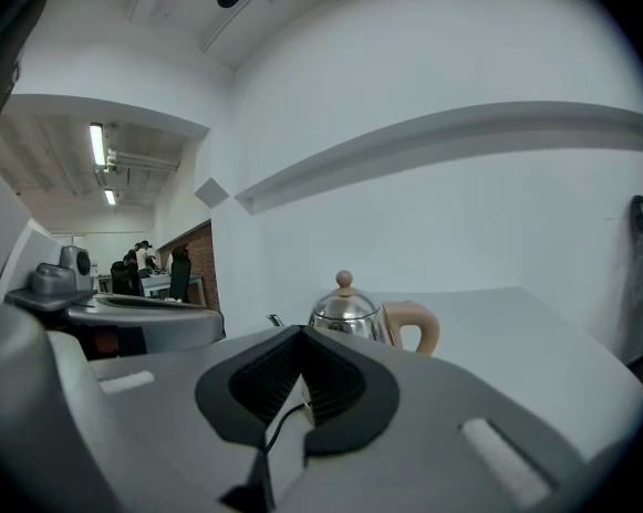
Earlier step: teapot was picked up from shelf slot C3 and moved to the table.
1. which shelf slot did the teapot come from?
Slot C3
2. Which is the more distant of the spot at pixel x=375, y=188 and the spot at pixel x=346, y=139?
the spot at pixel x=375, y=188
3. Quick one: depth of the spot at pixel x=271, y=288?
approximately 1.252 m
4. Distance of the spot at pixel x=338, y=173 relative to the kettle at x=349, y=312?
approximately 0.831 m
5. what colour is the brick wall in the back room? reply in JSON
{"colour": "reddish-brown"}
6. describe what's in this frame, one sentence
A wrist or gripper camera looks past dark gripper jaws at a metal teapot with a pale wood-toned handle on a white table, with an office area visible through an opening on the left.
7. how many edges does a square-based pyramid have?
8 edges
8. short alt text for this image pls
Gripper view of a metal teapot on a white table
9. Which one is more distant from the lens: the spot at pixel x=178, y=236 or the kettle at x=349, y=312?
the spot at pixel x=178, y=236
